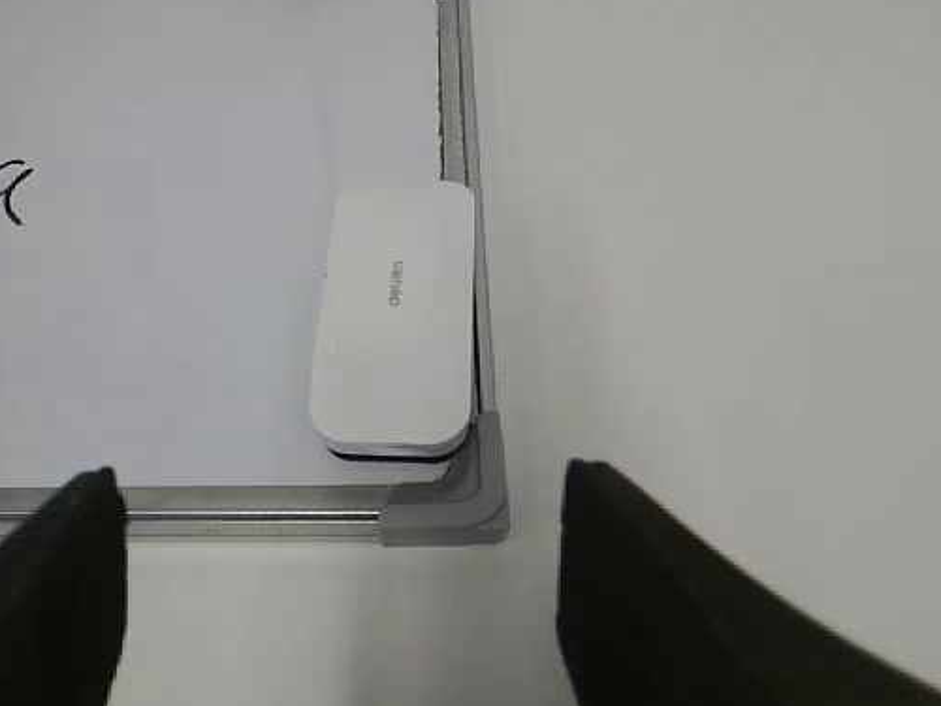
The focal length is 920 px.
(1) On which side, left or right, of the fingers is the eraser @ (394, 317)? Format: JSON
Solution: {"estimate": "right"}
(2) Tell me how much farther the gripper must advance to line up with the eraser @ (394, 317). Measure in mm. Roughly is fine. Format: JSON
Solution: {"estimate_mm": 251}
